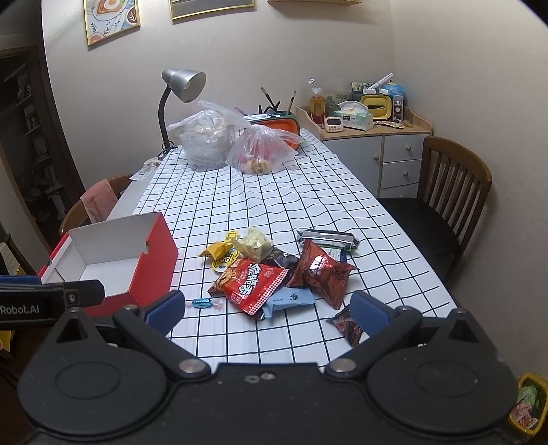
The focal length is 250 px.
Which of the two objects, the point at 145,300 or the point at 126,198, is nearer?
the point at 145,300

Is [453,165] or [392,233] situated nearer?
[392,233]

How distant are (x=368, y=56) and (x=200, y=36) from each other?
84.3 cm

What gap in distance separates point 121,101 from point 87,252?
0.889m

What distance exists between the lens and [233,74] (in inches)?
40.17

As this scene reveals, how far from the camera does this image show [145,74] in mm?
934

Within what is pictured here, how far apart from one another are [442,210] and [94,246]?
1.325 m

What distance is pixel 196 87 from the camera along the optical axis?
0.836m

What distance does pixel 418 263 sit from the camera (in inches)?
16.53

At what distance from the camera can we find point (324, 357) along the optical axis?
315mm

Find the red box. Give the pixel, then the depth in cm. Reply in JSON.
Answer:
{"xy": [113, 263], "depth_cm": 52.5}

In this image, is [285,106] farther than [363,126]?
Yes

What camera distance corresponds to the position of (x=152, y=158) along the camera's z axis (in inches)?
46.42

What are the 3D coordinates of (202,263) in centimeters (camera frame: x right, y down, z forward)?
(-13.5, 6.1, 49.9)

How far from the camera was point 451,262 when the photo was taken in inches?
36.75

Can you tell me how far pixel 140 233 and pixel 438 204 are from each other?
1.220 metres

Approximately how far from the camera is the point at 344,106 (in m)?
1.016

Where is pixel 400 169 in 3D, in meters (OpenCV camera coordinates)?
(0.621, -0.302, 1.072)
